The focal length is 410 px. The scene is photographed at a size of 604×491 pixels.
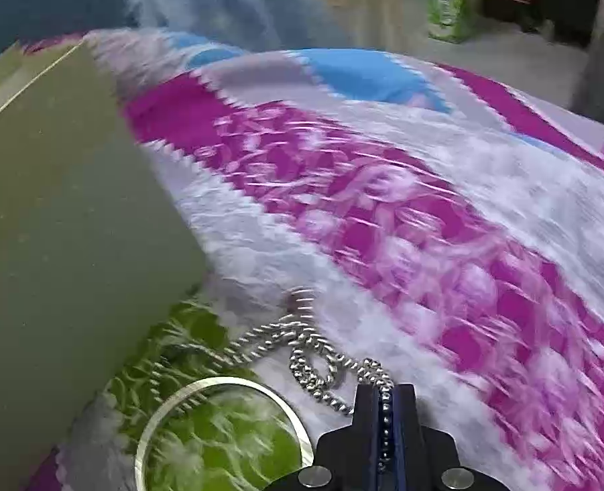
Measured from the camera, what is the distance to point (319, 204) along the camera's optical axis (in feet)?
0.586

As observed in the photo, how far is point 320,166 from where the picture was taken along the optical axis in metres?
0.183

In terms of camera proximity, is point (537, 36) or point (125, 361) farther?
point (537, 36)

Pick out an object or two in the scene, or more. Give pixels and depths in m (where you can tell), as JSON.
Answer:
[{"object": "silver ball chain", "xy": [310, 359]}, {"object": "patterned bedspread", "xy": [517, 259], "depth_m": 0.133}]

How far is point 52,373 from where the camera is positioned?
0.130 metres

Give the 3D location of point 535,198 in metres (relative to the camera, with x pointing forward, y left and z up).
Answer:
(0.146, -0.092, 0.021)

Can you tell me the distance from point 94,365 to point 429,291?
132 mm

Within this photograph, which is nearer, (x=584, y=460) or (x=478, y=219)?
(x=584, y=460)

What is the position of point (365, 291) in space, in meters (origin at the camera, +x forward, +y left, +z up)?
(0.147, -0.023, -0.017)

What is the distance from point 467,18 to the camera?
1.135 m

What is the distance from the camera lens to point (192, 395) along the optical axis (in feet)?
0.467

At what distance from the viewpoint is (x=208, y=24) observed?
0.410 metres

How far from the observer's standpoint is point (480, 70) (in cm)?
104.3

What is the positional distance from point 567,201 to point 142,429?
18.8 cm

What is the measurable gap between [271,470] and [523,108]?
29.7 centimetres

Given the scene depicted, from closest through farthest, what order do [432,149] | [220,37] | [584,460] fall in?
1. [584,460]
2. [432,149]
3. [220,37]

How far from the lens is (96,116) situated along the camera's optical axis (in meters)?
0.110

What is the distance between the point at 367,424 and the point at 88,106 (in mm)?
119
